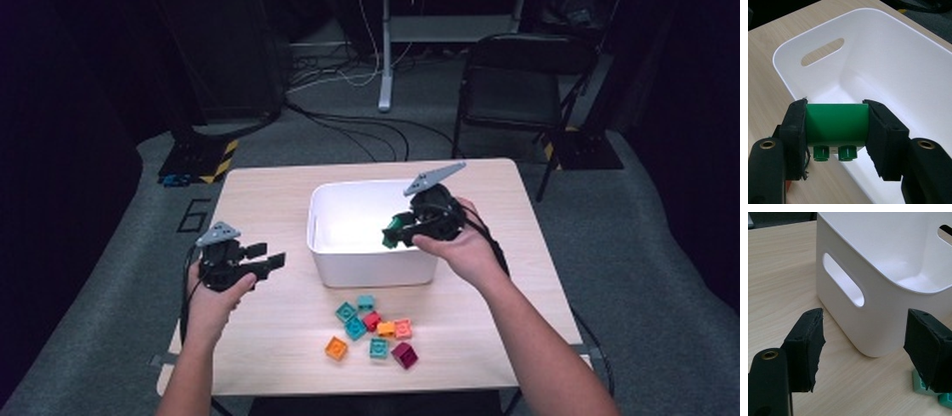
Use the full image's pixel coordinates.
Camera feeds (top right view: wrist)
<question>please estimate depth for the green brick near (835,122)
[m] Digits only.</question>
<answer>0.086</answer>
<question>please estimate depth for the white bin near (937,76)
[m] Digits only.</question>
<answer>0.268</answer>
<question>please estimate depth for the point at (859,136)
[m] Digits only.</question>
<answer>0.091</answer>
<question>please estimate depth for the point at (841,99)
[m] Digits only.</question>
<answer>0.361</answer>
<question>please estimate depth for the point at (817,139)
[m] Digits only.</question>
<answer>0.087</answer>
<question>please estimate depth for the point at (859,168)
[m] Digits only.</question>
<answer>0.299</answer>
